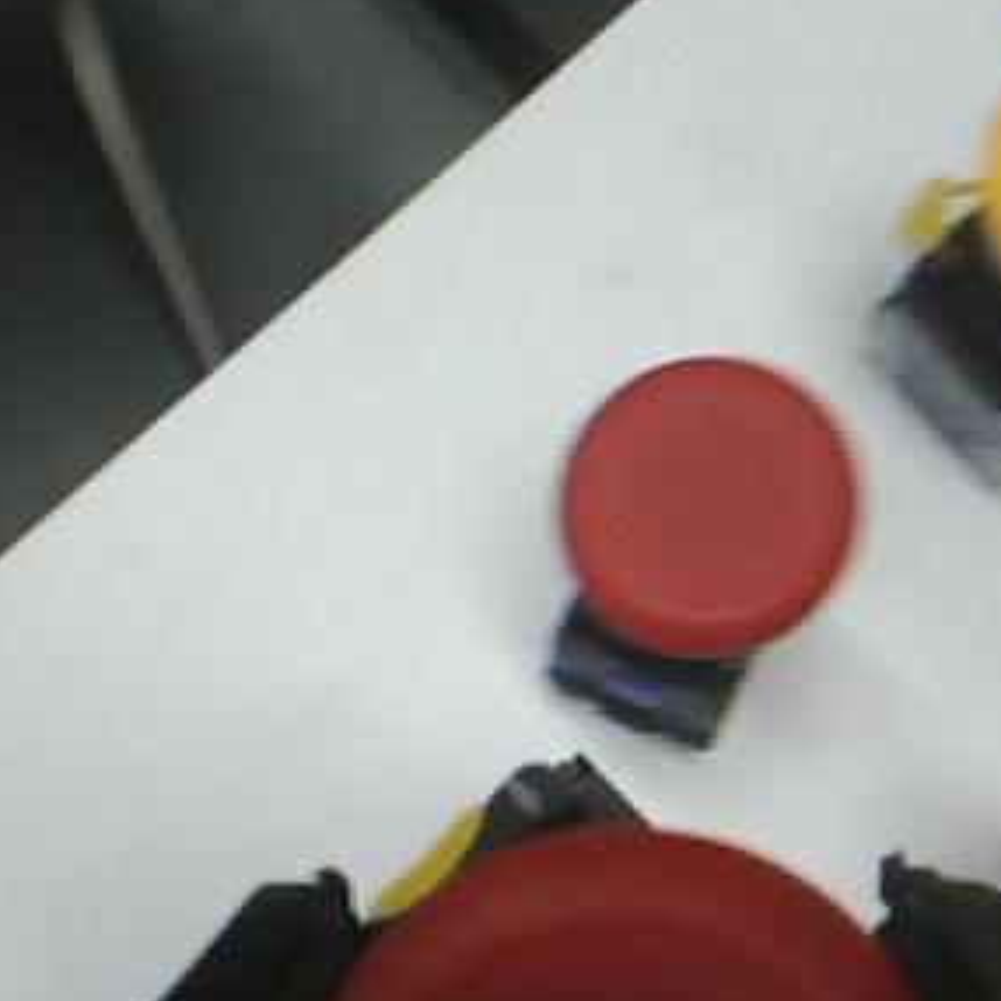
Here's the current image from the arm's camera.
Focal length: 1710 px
teleop here, will the red button located at (712, 498) fit between the pads at 9 cm open? Yep.
